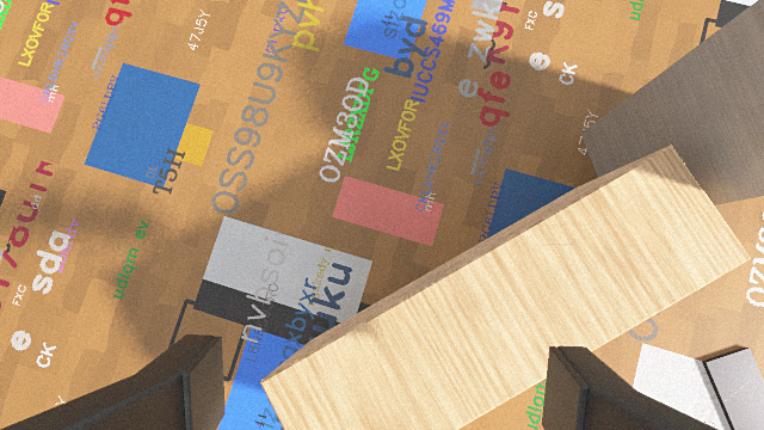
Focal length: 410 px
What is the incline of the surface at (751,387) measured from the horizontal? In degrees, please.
0
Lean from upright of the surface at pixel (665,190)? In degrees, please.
90
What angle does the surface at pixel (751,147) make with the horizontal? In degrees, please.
90
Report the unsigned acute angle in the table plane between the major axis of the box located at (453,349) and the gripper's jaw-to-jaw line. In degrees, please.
31
